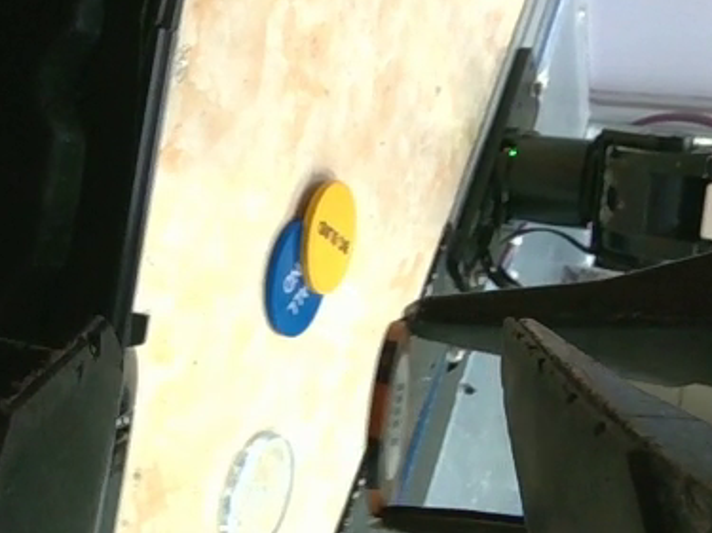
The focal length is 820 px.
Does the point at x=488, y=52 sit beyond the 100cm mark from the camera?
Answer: No
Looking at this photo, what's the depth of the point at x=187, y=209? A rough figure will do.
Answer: Approx. 26cm
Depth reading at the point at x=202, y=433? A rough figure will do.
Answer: Approx. 29cm
